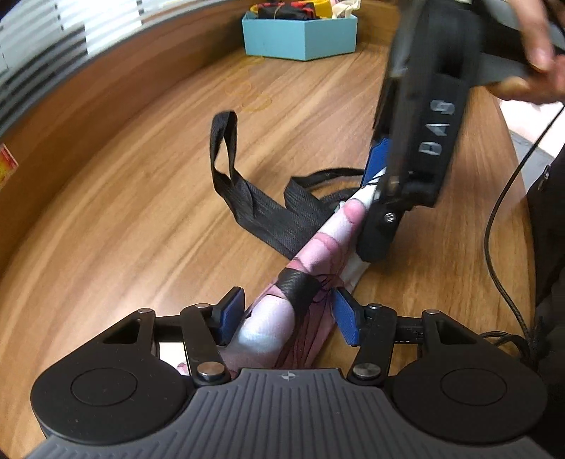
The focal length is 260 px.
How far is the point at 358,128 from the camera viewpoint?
345 millimetres

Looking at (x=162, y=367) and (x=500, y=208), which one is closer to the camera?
(x=162, y=367)

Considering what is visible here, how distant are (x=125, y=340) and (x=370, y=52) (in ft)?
2.439

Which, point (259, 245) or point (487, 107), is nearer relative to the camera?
point (259, 245)

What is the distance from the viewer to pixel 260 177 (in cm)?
29.5

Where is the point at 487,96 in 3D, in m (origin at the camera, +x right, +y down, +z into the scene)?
(0.503, -0.347, 0.449)

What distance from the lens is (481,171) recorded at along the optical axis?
299 millimetres

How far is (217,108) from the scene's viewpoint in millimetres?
385

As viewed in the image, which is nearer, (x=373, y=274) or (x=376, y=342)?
(x=376, y=342)

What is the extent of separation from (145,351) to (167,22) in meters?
0.496

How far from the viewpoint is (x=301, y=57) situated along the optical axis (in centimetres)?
47.1

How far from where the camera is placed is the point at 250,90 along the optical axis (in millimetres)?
416

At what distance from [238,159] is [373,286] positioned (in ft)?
0.705

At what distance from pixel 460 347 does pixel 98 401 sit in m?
0.098

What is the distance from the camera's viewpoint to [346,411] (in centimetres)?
4.6

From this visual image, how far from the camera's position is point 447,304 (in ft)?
0.661

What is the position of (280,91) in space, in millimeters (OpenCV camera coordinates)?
(-9, -246, 408)
